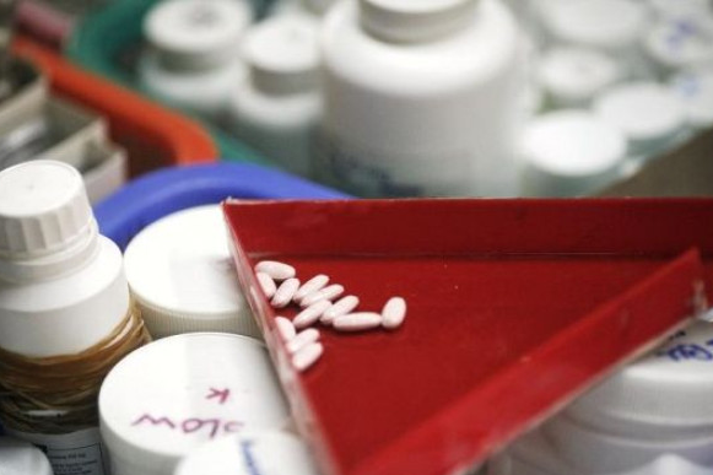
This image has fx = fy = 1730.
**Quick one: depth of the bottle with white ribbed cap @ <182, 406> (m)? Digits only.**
0.54

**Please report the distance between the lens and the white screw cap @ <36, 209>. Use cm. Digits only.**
53

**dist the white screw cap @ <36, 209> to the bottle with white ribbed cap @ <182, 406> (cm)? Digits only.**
8

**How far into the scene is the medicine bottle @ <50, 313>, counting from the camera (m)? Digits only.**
0.53

